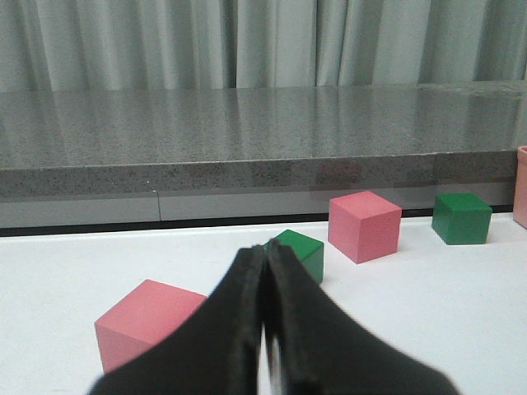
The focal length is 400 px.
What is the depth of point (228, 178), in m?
0.532
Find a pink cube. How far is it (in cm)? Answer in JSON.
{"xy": [365, 221], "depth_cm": 45.1}
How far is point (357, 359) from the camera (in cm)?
6.5
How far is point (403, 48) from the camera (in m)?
1.149
